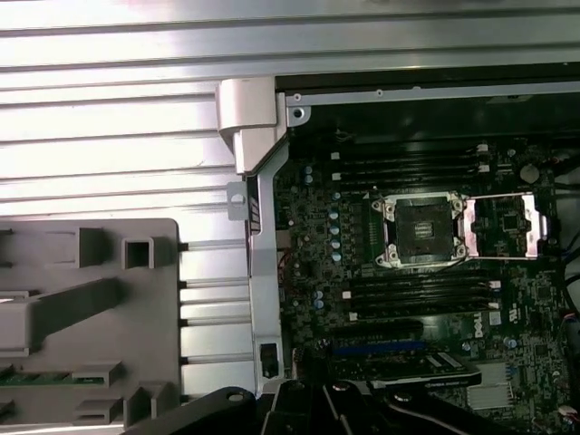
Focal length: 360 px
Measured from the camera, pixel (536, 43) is 385 mm away.
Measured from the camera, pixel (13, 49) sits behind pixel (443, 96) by 164 mm.
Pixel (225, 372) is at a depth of 375 mm.
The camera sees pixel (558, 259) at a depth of 368 mm.
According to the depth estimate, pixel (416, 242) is 362 mm from the camera.
